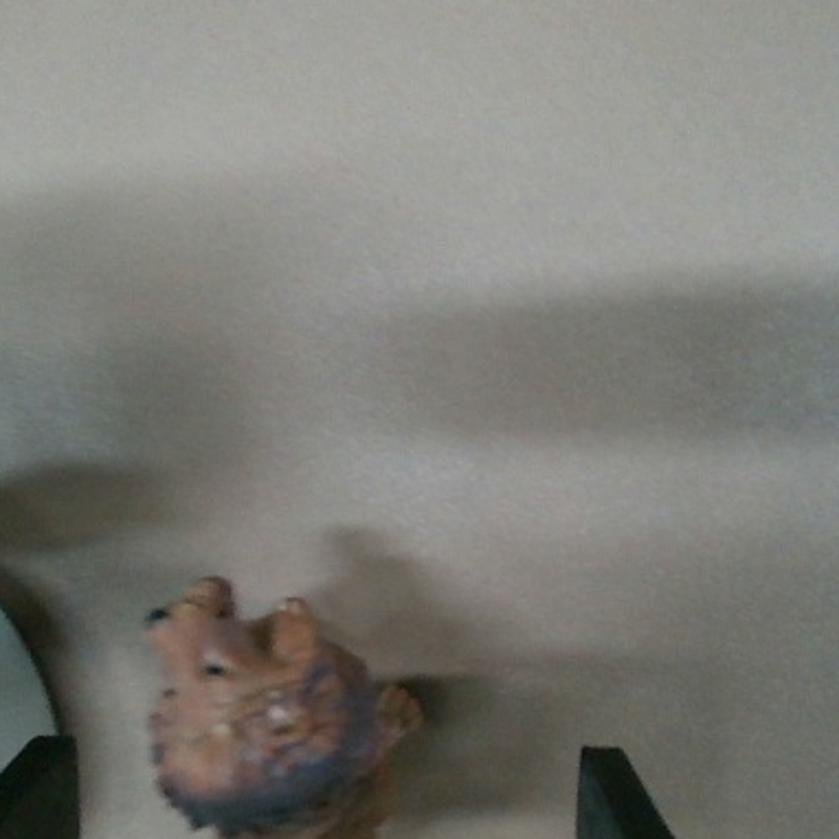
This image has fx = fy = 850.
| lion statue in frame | yes |
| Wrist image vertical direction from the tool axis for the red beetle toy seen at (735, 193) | not in frame |
